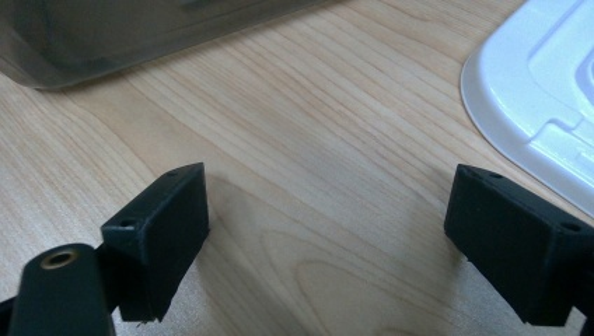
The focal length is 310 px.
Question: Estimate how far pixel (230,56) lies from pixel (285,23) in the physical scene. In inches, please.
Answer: They're about 1.3 in apart.

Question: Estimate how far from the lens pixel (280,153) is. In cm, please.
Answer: That's 11.5 cm.

